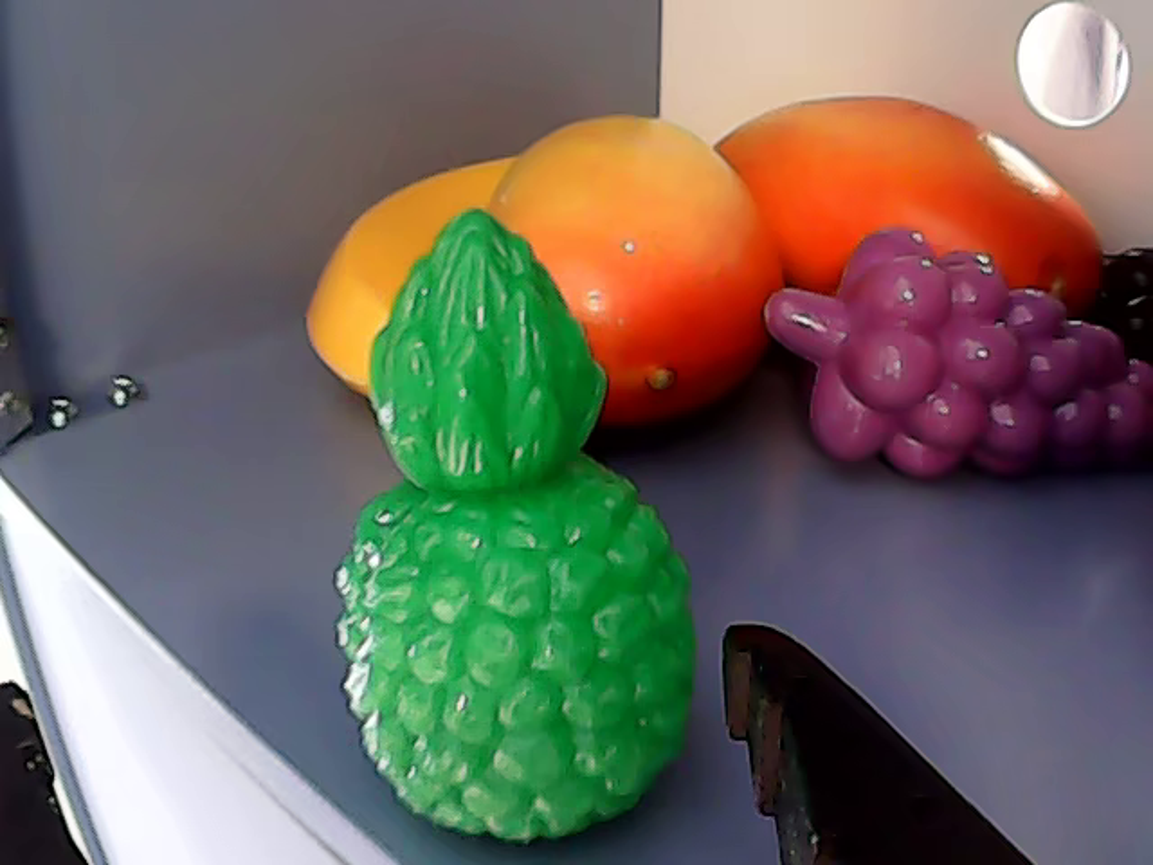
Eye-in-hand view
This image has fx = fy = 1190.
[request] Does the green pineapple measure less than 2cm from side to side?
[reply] no
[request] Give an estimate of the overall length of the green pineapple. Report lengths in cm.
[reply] approx. 6.3cm
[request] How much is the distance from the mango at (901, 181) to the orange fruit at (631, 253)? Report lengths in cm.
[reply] approx. 7.9cm
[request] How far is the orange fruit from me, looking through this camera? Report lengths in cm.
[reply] approx. 21.7cm
